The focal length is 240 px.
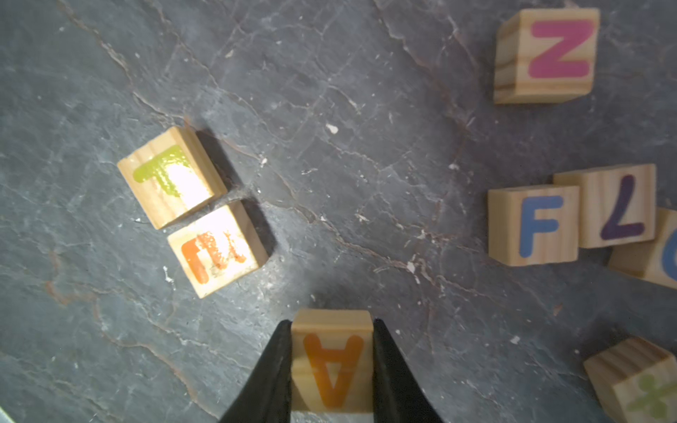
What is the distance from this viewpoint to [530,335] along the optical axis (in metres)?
0.12

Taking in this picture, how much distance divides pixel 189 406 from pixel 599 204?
21.1cm

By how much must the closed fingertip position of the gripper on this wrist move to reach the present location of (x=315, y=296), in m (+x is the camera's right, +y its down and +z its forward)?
(-0.010, -0.008, 0.022)

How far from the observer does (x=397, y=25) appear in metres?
0.10

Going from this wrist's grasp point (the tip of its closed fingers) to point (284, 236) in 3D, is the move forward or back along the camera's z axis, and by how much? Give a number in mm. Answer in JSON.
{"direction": "forward", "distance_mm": 19}

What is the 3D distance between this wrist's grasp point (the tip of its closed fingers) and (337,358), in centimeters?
1.1

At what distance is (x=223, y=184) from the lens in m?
0.11

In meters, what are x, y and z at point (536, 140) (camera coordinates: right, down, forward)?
(0.093, -0.027, 0.108)

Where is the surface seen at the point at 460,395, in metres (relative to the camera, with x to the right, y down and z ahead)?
(0.066, 0.092, 0.123)

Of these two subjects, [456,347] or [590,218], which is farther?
[456,347]

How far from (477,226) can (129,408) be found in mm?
199

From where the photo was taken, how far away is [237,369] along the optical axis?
0.12 m

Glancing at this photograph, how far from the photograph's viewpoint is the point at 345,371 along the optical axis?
85mm

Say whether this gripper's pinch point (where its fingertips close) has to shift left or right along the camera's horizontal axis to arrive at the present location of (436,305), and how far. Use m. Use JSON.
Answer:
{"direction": "right", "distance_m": 0.051}

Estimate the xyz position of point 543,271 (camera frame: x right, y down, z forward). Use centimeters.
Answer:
(10.3, 3.1, 11.5)

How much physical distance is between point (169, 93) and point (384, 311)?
0.458 ft

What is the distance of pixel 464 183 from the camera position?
0.364 feet

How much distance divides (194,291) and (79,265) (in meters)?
0.06

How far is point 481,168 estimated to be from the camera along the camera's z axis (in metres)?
0.11

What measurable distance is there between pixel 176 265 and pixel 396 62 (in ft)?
0.45

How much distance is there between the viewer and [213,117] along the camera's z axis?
4.27 inches

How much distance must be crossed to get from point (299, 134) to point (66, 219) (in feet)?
0.39

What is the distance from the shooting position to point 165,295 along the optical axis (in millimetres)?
118
